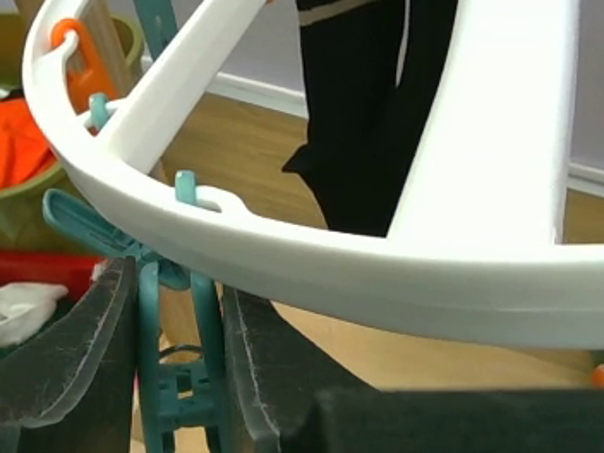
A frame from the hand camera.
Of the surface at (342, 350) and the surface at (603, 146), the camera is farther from the surface at (603, 146).
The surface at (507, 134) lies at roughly 109 millimetres from the camera.
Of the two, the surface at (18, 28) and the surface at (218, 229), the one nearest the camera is the surface at (218, 229).
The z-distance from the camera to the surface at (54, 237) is 609 millimetres.
